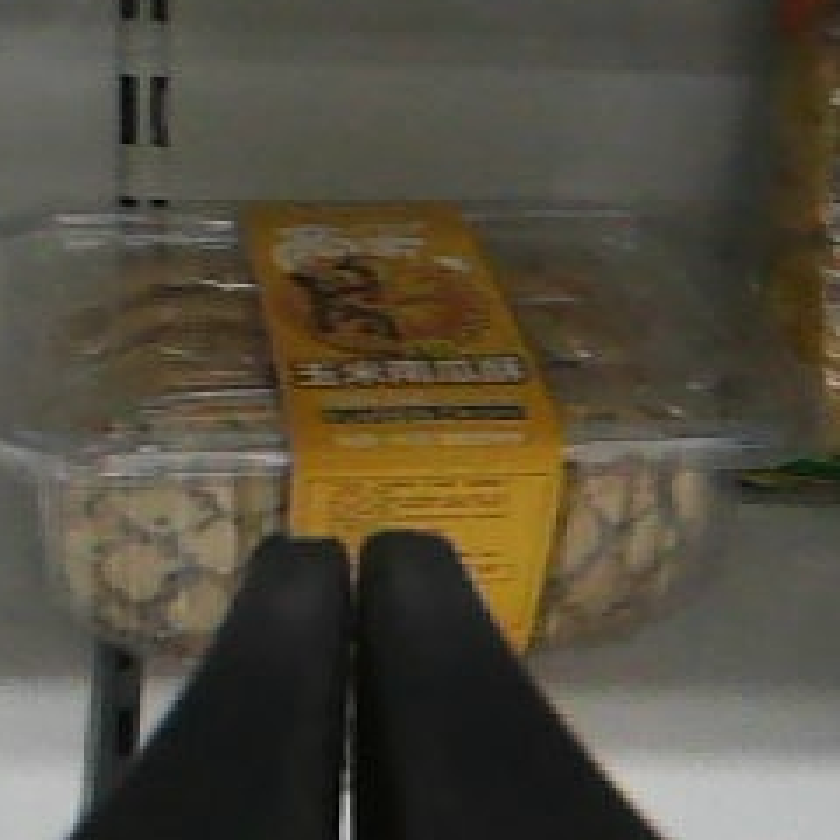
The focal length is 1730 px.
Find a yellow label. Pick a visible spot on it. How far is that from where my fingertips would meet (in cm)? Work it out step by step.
Where the fingertips would meet: pixel (357, 661), depth: about 12.0 cm
Yellow label: pixel (425, 421), depth: about 45.3 cm
Forward = object depth - fingertip depth = 45.3 - 12.0 = 33.3 cm
Right of the fingertips: about 1.8 cm
Down from the fingertips: about 2.0 cm
Total distance = sqrt(forward^2 + right^2 + down^2) = sqrt(33.3^2 + 1.8^2 + 2.0^2) = 33.4 cm
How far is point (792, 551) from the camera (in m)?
0.570
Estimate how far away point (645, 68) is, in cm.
63.5
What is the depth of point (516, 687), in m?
0.094
